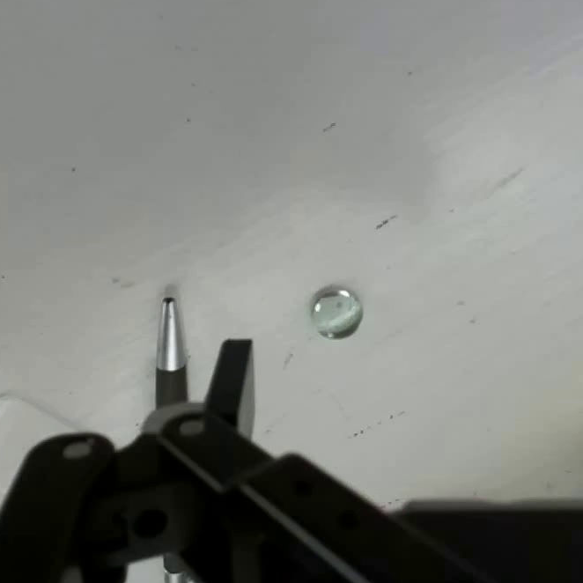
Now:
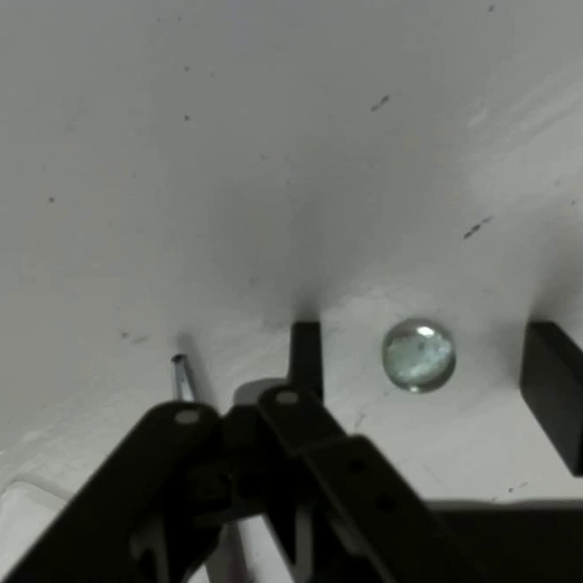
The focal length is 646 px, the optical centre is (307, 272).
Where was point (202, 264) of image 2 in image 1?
[184, 230]
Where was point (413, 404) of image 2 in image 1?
[330, 346]
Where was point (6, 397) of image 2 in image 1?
[9, 324]
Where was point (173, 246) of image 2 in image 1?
[163, 214]
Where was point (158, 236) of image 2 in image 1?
[153, 206]
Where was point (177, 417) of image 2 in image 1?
on the gripper
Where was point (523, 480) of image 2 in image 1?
[400, 409]
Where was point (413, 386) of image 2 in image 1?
[330, 333]
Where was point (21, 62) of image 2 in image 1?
[65, 65]
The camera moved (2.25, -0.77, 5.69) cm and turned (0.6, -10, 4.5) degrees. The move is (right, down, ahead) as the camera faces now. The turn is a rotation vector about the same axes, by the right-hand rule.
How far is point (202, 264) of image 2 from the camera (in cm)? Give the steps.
In image 1: (184, 230)
Lens distortion: small
Corrected for the turn = (184, 230) rotated by (-0.6, 10, -4.5) degrees = (296, 243)
Shift in x = 296 - 202 = 94 px
Pixels from centre = 296 - 307 = -11 px
Depth = (focal length * move right - pixels from centre * move ahead) / shift = (646 * 2.25 - (-11) * 5.69) / 94 = (1453.5 - (-62.59)) / 94 = 1516.09 / 94 = 16.1 cm
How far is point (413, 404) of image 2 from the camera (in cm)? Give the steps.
In image 1: (330, 346)
Lens distortion: small
Corrected for the turn = (330, 346) rotated by (-0.6, 10, -4.5) degrees = (451, 348)
Shift in y = 348 - 404 = -56 px
Pixels from centre = 348 - 272 = 76 px
Depth = (focal length * move down - pixels from centre * move ahead) / shift = (646 * (-0.77) - 76 * 5.69) / (-56) = (-497.42 - 432.44) / (-56) = -929.86 / (-56) = 16.6 cm
